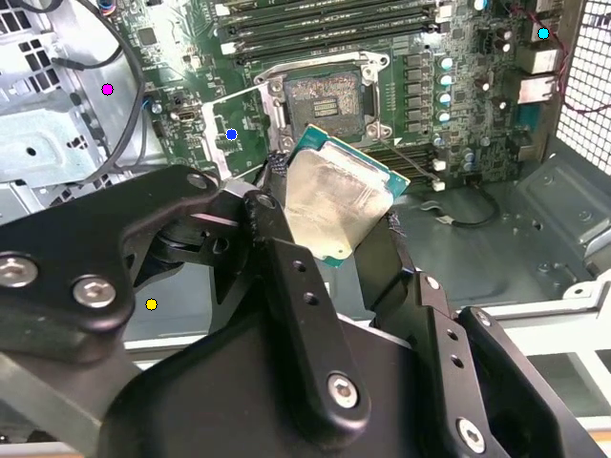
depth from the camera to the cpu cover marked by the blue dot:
32 cm
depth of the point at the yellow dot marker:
28 cm
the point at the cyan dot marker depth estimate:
25 cm
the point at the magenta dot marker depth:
31 cm
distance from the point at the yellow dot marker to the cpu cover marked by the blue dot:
15 cm
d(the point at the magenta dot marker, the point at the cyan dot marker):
33 cm
